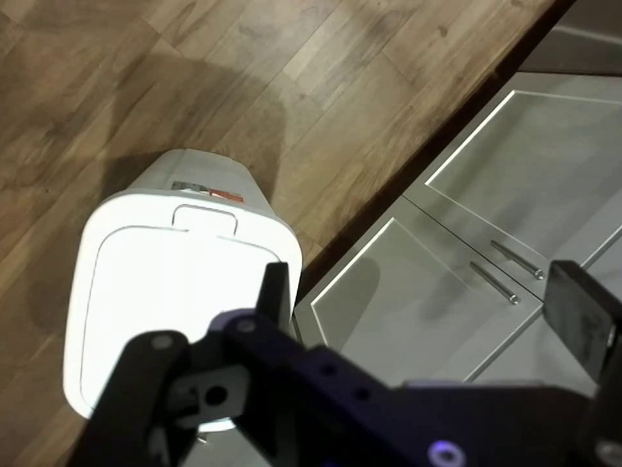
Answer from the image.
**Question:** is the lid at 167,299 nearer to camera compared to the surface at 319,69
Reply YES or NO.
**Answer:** YES

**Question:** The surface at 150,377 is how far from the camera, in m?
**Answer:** Maybe 0.097 meters.

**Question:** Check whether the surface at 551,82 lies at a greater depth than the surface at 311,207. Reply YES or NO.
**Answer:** NO

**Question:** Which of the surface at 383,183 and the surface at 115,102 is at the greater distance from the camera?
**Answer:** I'd go with the surface at 383,183.

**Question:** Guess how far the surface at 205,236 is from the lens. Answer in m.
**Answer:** Close to 0.680 meters.

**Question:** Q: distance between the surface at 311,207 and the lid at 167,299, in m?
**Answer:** The distance is about 0.668 meters.

